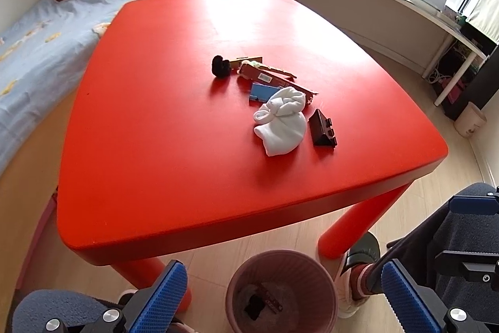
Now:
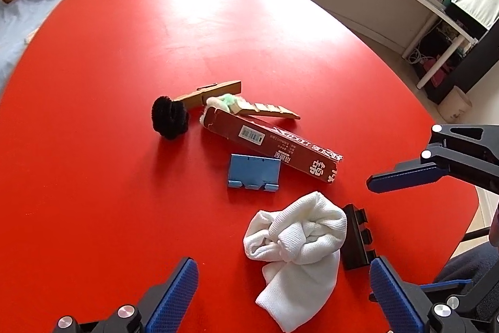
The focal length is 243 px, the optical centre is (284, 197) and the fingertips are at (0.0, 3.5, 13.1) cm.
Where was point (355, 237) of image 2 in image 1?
[320, 126]
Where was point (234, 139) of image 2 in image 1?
[255, 79]
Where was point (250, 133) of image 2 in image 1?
[264, 77]
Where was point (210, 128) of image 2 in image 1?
[242, 75]
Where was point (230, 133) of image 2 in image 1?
[253, 76]
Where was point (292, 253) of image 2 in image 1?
[275, 108]
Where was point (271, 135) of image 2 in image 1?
[275, 78]
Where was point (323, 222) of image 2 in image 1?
[293, 97]
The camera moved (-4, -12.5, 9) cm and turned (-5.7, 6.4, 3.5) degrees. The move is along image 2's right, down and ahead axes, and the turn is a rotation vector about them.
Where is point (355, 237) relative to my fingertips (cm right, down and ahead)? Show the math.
Same point in image 1: (320, 126)
Lens distortion: small
Without the rotation = (320, 126) rotated by (5.7, -6.4, -3.5) degrees = (288, 98)
Disparity in y = 98 - 237 = -139 px
Pixels from centre = 98 - 197 = -99 px
Depth = (focal length * move down - pixels from centre * move ahead) / disparity = (243 * (-12.5) - (-99) * 9) / (-139) = (-3037.5 - (-891)) / (-139) = -2146.5 / (-139) = 15.4 cm
Right of the camera: about 4.7 cm
Down from the camera: about 2.7 cm
From the fingertips = (right, down, depth) - fingertips = (4.7, 2.7, 15.4) - (0.0, 3.5, 13.1) = (4.7, -0.8, 2.3) cm
If I closed now, would that point be between the fingertips? no
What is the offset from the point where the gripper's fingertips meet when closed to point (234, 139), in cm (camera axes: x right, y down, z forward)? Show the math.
Same point in image 1: (255, 79)
Lens distortion: too large to triangulate
Depth: about 15.6 cm
Right of the camera = (x - centre x) * depth / focal length = (234 - 284) * 15.6 / 243 = -3.2 cm
Down from the camera = (y - centre y) * depth / focal length = (139 - 197) * 15.6 / 243 = -3.7 cm
From the fingertips = (right, down, depth) - fingertips = (-3.2, -3.7, 15.6) - (0.0, 3.5, 13.1) = (-3.2, -7.2, 2.5) cm
If I closed now, would that point be between the fingertips? no
